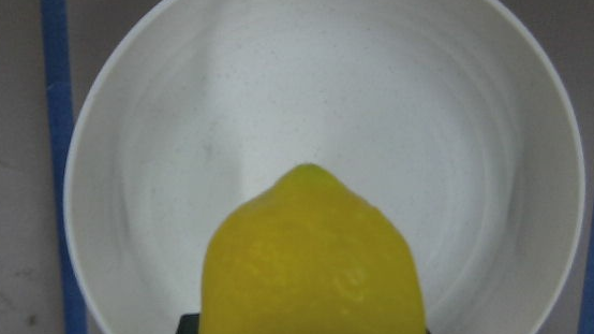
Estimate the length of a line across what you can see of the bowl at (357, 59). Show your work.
Physical size ≈ 19.1 cm
Edges: (69, 155), (581, 155)
Size in the image = 581 - 69 = 512 px
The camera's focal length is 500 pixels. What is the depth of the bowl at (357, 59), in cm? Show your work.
Depth = focal length × physical size / size in the image = 500 × 19.1 / 512 = 18.7 cm
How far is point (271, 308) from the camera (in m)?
0.12
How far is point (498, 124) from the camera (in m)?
0.20
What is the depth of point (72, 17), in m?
0.20
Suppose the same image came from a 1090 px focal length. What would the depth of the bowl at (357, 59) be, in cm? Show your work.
Depth = focal length × physical size / size in the image = 1090 × 19.1 / 512 = 40.7 cm
